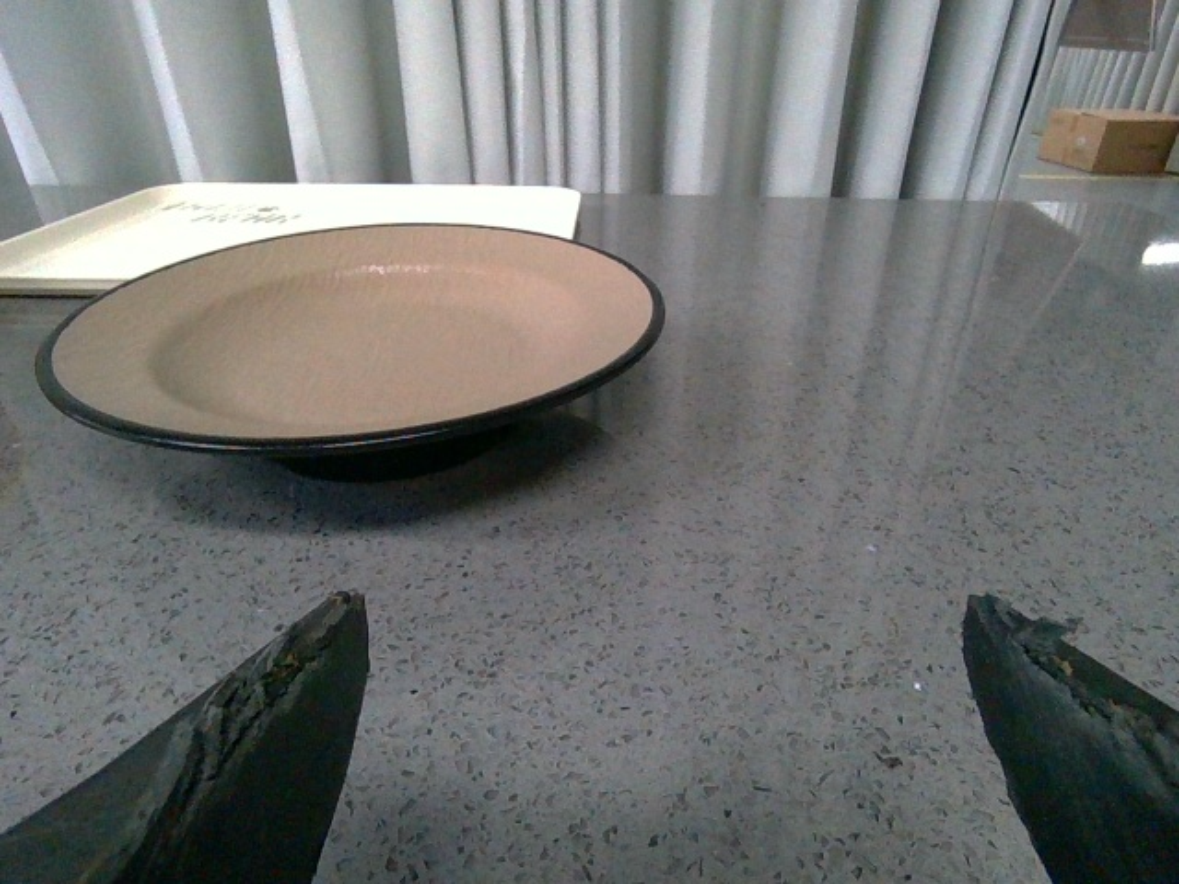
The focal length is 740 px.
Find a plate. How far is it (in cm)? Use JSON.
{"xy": [387, 336], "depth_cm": 33.1}
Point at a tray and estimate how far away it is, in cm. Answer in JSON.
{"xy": [153, 229], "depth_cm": 56.5}
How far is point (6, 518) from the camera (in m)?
0.241
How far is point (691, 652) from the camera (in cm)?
19.2
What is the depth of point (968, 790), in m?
0.158
